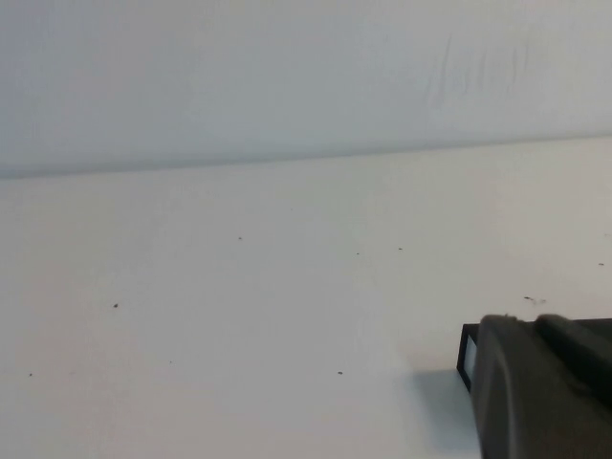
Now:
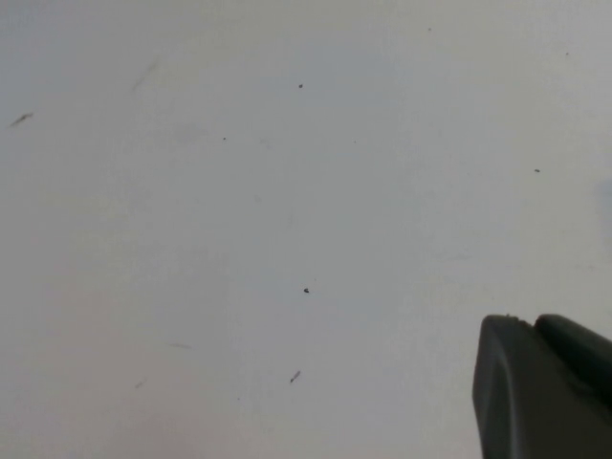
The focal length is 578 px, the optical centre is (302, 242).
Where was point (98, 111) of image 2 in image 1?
out of view
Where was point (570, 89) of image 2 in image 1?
[347, 279]
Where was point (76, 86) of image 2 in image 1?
out of view
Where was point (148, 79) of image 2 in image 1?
out of view
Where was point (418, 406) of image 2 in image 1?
out of view
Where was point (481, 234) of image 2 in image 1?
[279, 440]
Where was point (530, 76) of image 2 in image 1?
[313, 270]
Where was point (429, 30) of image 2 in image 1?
[224, 231]
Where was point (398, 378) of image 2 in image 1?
out of view
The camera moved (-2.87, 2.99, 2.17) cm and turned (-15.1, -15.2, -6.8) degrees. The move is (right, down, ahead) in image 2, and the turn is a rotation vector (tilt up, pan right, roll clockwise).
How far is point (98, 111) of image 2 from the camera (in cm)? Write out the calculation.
In image 1: out of view, so can't triangulate
Estimated depth ≈ 41.8 cm
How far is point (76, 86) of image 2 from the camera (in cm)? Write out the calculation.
In image 1: out of view, so can't triangulate
Estimated depth ≈ 44.4 cm
